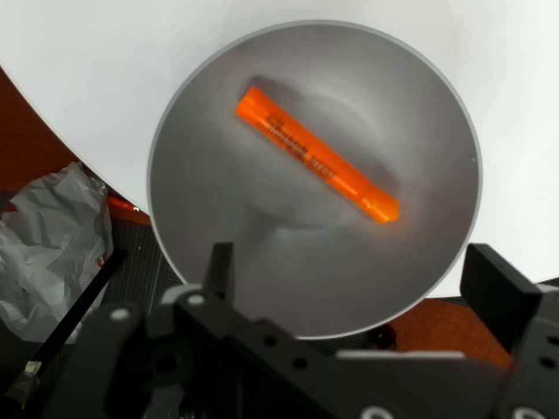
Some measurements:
distance from the marker at x=318, y=155 to the round white table at x=544, y=128: 148 millimeters
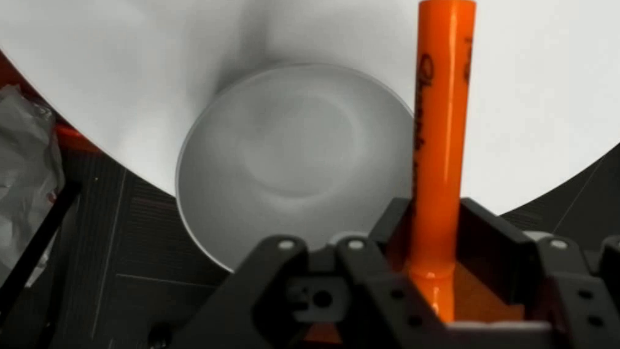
distance from the point at x=283, y=189 to the marker at x=442, y=117: 253 millimeters
